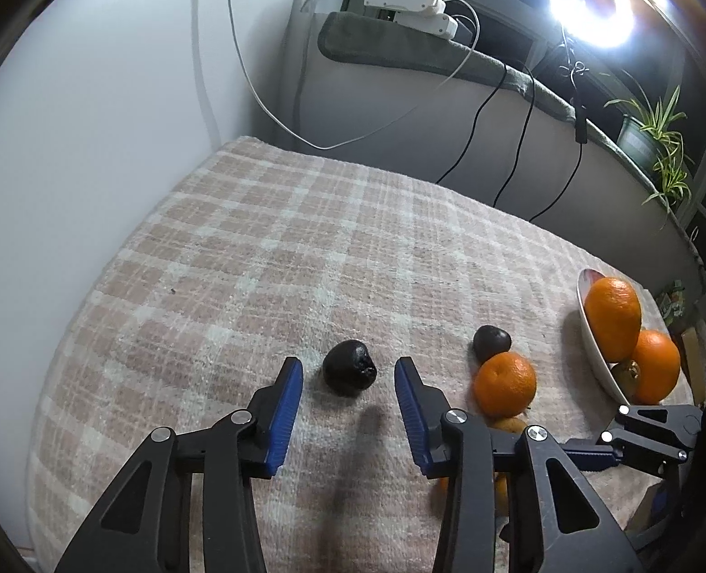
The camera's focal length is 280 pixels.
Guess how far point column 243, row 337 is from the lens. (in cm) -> 13.2 cm
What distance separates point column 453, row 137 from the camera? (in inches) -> 14.7 in
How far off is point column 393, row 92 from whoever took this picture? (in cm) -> 34.2 cm
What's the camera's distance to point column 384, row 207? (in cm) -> 24.3 cm
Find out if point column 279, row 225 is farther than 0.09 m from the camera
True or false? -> true
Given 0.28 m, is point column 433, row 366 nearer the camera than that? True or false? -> true
